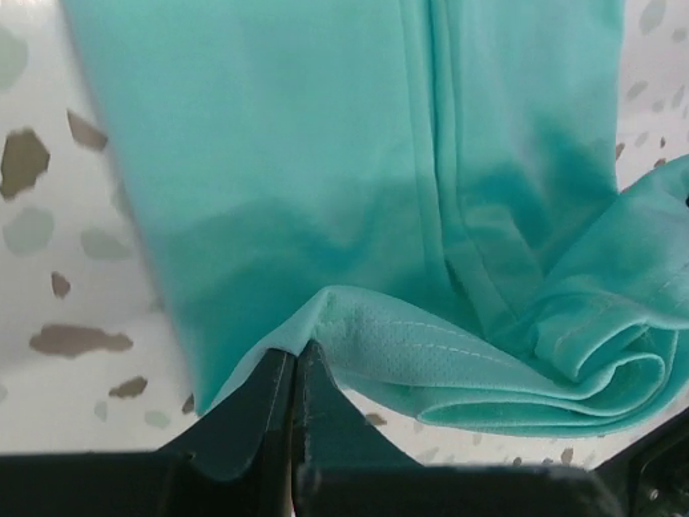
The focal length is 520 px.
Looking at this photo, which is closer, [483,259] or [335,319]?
[335,319]

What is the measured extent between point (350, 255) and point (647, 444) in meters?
0.35

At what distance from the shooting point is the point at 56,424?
0.569ft

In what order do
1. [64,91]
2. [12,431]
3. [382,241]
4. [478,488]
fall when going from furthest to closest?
[382,241] > [12,431] > [64,91] > [478,488]

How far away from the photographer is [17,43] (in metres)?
0.14

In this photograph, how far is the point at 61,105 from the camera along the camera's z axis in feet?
0.48

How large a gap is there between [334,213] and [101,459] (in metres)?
0.17

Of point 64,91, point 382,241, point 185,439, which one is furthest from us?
point 382,241

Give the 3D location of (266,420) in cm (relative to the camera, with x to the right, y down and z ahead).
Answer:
(-1.3, 2.8, 8.7)

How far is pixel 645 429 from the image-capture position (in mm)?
411

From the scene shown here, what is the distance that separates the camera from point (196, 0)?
6.03 inches

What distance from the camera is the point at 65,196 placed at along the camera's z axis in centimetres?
15.3

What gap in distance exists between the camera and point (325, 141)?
0.611 ft

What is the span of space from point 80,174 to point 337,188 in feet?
0.28

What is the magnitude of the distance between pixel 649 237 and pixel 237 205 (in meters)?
0.14

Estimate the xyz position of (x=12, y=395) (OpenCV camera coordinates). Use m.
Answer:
(-0.108, 0.045, 0.163)

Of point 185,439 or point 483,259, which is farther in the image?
point 483,259

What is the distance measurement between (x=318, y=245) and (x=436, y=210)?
54mm

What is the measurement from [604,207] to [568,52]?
0.245 feet

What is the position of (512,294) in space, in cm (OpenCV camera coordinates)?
(7.1, 1.5, 22.0)

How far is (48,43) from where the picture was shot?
0.14 meters

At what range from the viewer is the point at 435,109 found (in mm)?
205
